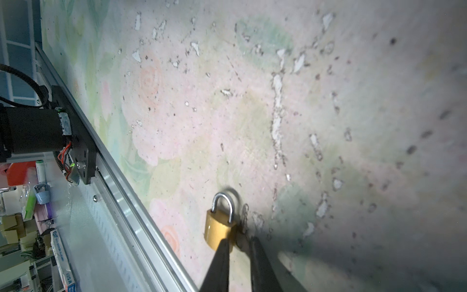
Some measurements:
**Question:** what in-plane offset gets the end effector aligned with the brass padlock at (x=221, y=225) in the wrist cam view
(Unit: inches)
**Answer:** left by 0.3 inches / up by 0.3 inches

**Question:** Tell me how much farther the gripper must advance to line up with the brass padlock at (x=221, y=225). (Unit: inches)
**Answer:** 0.3 inches

